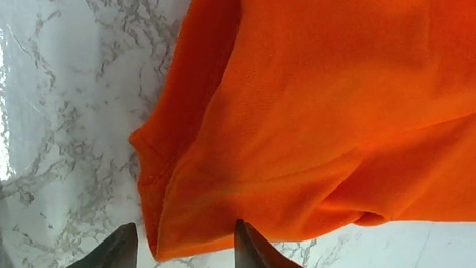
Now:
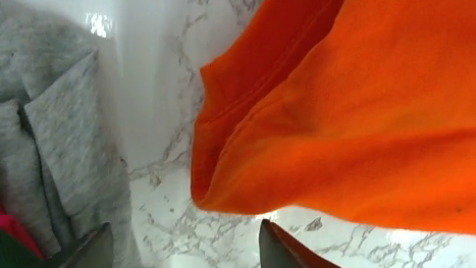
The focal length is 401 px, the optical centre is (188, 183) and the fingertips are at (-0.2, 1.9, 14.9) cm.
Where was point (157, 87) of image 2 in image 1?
[13, 94]
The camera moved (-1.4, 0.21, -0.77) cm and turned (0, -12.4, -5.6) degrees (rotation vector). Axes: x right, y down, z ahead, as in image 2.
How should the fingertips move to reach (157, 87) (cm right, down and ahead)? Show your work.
Same point in image 1: (13, 94)
Lens distortion: small
Corrected for the turn = (13, 94) rotated by (0, 12.4, 5.6) degrees = (117, 88)
Shift in x = 117 - 157 = -40 px
Pixels from centre = 117 - 188 = -71 px
Depth = (focal length * move right - pixels from centre * move ahead) / shift = (401 * (-1.4) - (-71) * (-0.77)) / (-40) = (-561.4 - 54.67) / (-40) = -616.07 / (-40) = 15.4 cm
Right of the camera = (x - centre x) * depth / focal length = (157 - 188) * 15.4 / 401 = -1.2 cm
Down from the camera = (y - centre y) * depth / focal length = (87 - 183) * 15.4 / 401 = -3.7 cm
From the fingertips = (right, down, depth) - fingertips = (-1.2, -3.7, 15.4) - (-0.2, 1.9, 14.9) = (-1.0, -5.6, 0.5) cm
Is that point where the fingertips would close? no
